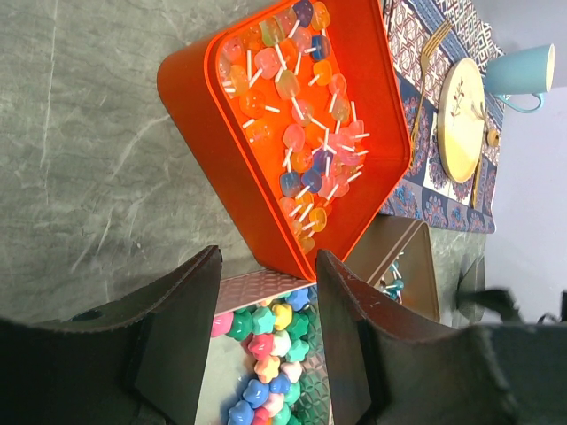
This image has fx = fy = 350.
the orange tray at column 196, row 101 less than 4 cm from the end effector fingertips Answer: no
